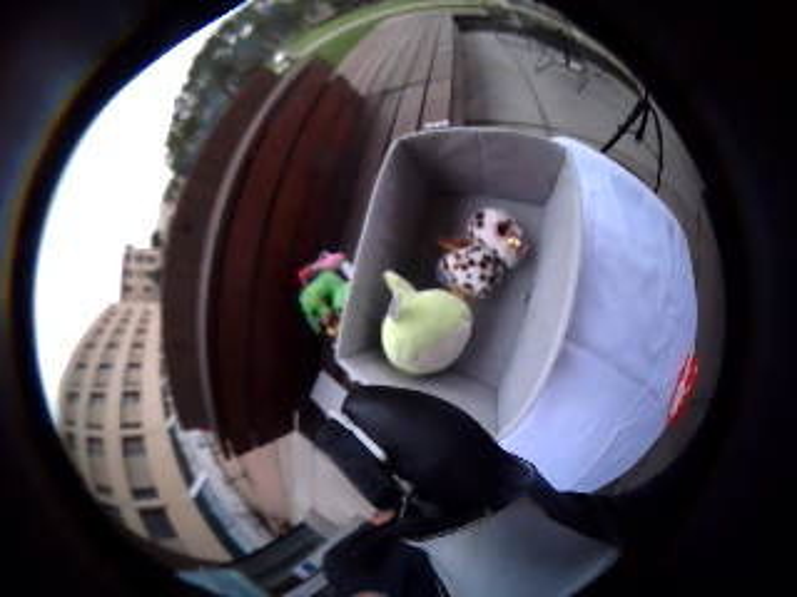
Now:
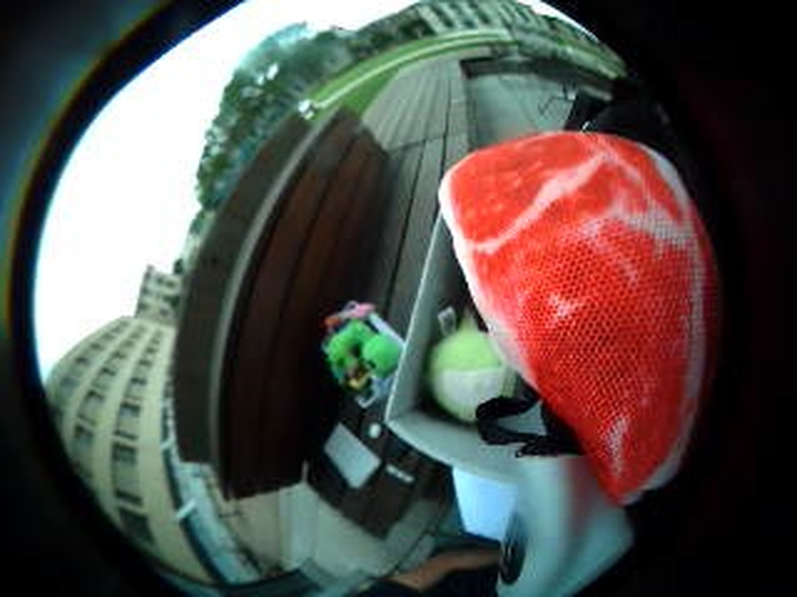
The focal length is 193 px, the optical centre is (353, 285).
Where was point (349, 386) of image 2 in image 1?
[326, 334]
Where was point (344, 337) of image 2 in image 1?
[316, 287]
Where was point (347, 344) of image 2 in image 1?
[319, 294]
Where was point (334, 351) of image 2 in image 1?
[309, 302]
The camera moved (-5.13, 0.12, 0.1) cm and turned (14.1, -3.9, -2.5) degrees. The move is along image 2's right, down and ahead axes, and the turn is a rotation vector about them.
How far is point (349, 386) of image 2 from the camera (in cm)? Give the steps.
Same point in image 1: (326, 334)
Lens distortion: too large to triangulate
Depth ≈ 70.3 cm
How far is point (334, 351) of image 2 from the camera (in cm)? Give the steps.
Same point in image 1: (309, 302)
Lens distortion: small
Without the rotation = (309, 302) rotated by (-14.1, 3.9, 2.5) degrees = (319, 350)
Parallax in x = 319 - 334 = -15 px
Pixels from centre = 319 - 353 = -34 px
Depth = (focal length * move right - pixels from centre * move ahead) / parallax = (193 * (-5.13) - (-34) * 0.1) / (-15) = (-990.09 - (-3.4)) / (-15) = -986.69 / (-15) = 65.8 cm
